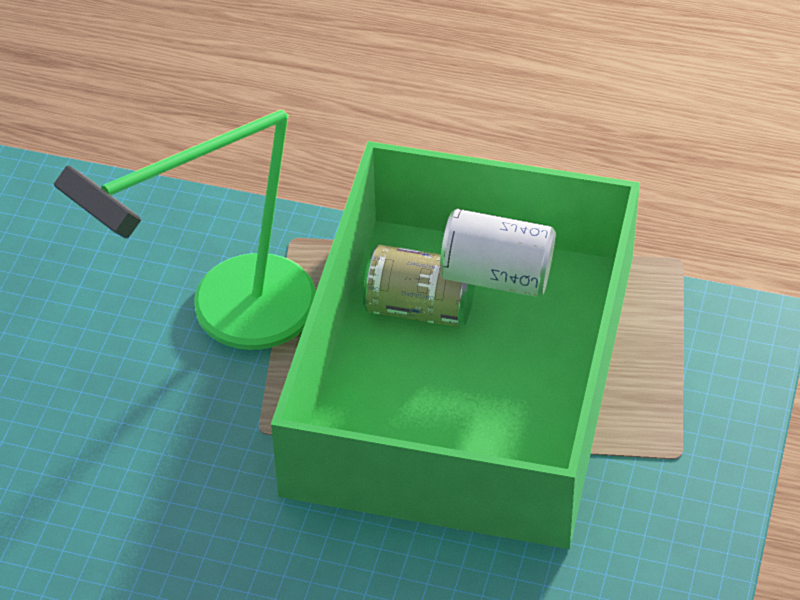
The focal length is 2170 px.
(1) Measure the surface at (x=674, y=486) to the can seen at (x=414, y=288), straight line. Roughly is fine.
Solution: About 1ft.
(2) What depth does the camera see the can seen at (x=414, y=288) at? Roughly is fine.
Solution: About 8ft.
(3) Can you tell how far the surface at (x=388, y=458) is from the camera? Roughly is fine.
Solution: About 7ft.
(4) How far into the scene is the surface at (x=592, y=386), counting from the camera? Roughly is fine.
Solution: About 7ft.
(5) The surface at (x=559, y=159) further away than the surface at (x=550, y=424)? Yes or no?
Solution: Yes.
